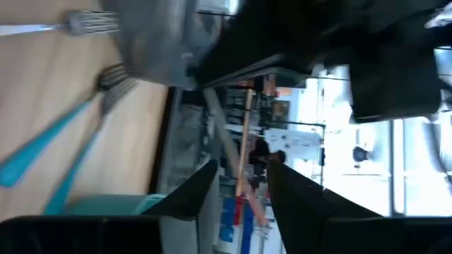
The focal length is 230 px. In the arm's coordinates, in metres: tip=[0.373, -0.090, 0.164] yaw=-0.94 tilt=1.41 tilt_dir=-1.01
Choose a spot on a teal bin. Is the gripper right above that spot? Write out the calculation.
Teal bin: at (97, 204)
Spot straight below the gripper: left of the picture
Gap right in the picture ≈ 0.052 m
Gap up in the picture ≈ -0.094 m
Picture right, in the arm's axes = (cos(yaw), sin(yaw)) = (cos(-0.94), sin(-0.94)) = (0.590, -0.808)
Picture up, in the arm's axes = (-sin(yaw), cos(yaw)) = (0.808, 0.590)
Move = gap right × picture right + gap up × picture up = 0.052 × (0.590, -0.808) + (-0.094) × (0.808, 0.590) = (-0.045, -0.097) m
Goal = tip + move = (0.373, -0.090) + (-0.045, -0.097) = (0.328, -0.187) m
Length of the move = √((-0.045)² + (-0.097)²) = 0.107 m
Lined up (within 0.02 m)? 0.107 ≥ 0.02, so no
